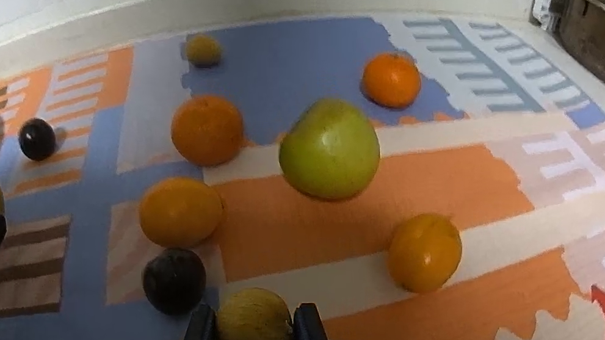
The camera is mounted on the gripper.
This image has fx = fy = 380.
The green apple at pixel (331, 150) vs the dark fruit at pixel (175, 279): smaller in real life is the dark fruit.
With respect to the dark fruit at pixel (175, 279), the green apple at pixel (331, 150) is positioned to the right in the frame.
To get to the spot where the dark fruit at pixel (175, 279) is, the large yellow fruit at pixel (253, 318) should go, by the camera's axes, 3 centimeters to the left, 1 centimeter up and 3 centimeters forward.
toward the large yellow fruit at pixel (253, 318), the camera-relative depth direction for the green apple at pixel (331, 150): closer
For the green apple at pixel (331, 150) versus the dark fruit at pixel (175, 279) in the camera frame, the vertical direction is up.
